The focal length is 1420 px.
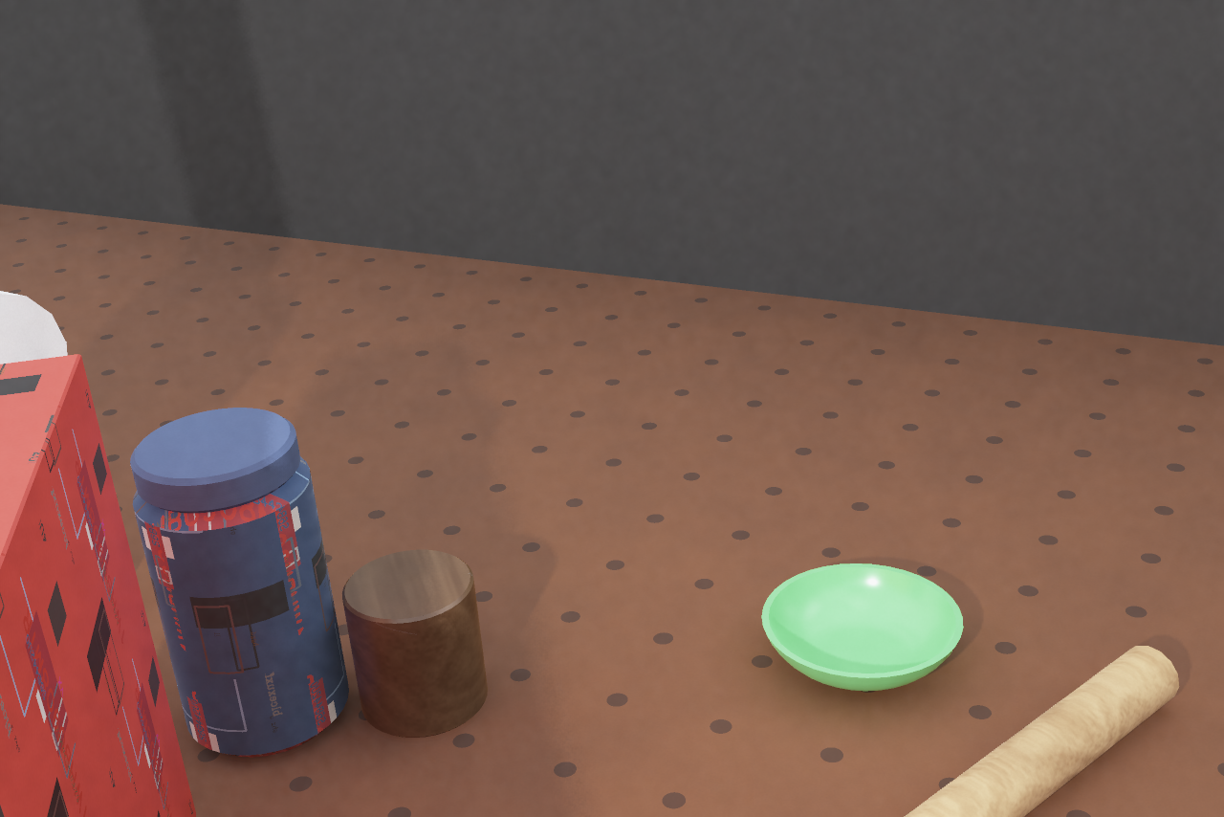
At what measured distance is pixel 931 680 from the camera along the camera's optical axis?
0.605m

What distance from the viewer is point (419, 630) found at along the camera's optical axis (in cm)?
56.9

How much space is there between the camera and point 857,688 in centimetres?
58.4

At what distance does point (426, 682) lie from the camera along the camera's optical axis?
580mm

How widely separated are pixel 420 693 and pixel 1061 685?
0.269 meters

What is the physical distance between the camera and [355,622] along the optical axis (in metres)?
0.576

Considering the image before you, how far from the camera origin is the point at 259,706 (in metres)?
0.571

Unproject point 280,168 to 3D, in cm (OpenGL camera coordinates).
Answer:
(-27.3, 19.7, -116.7)

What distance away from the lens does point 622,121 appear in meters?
1.007

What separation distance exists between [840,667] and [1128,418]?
0.297 m

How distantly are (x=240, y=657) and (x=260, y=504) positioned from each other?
6.5 centimetres

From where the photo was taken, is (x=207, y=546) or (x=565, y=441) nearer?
(x=207, y=546)

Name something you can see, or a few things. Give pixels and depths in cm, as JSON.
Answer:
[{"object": "bowl", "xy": [862, 626], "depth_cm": 63.7}]

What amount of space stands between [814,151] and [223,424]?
0.514m

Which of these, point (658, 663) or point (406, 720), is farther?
point (658, 663)

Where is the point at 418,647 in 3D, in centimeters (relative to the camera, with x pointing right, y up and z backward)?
(-7.8, -9.6, -57.2)

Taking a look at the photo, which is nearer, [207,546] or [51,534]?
[51,534]

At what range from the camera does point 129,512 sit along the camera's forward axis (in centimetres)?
78.4
